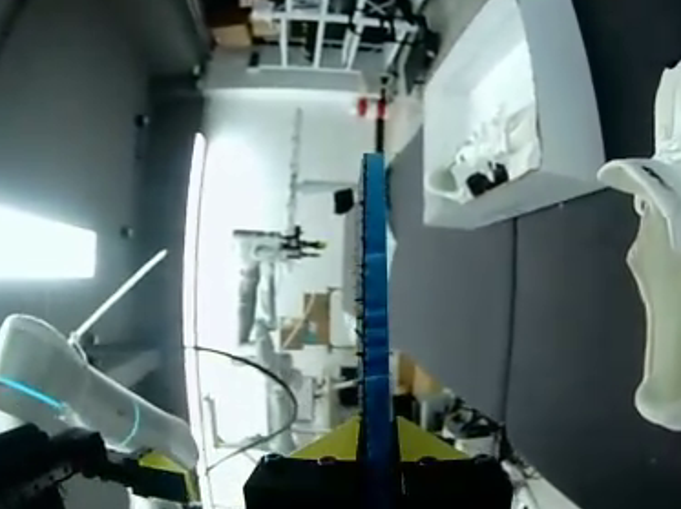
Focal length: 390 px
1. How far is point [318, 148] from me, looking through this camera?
15.6ft.
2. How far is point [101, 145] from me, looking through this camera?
11.3ft.
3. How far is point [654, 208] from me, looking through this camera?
0.6ft.
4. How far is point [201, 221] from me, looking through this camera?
15.2ft.
